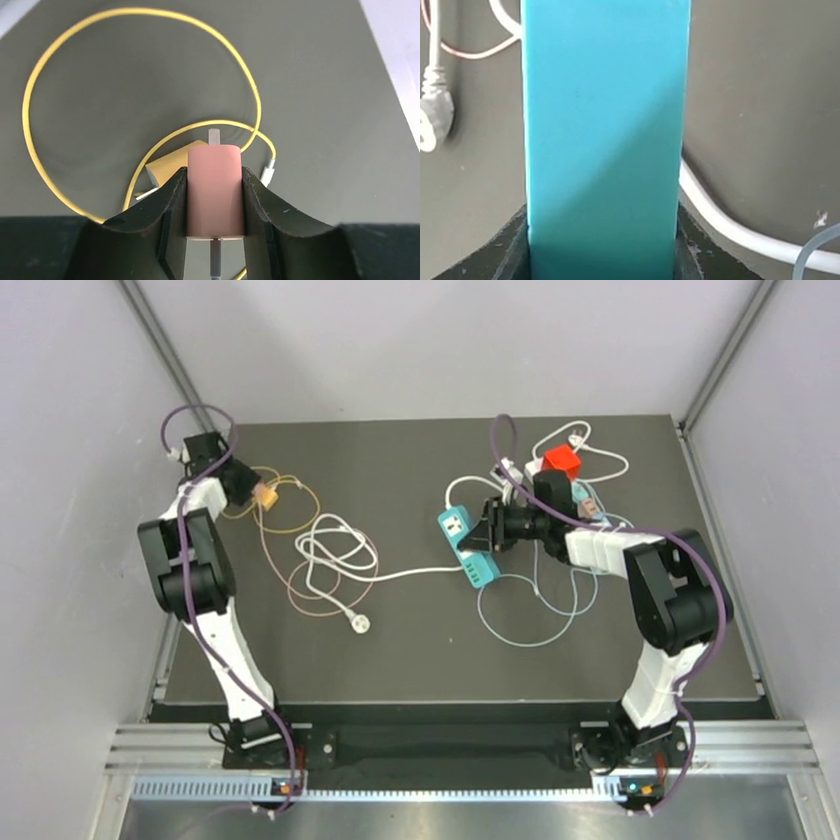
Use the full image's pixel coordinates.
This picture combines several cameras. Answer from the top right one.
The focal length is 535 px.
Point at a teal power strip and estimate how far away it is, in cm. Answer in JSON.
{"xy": [606, 109], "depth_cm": 10.0}
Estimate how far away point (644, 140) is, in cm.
10.1
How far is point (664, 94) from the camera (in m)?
0.10
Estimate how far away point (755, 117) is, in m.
0.22
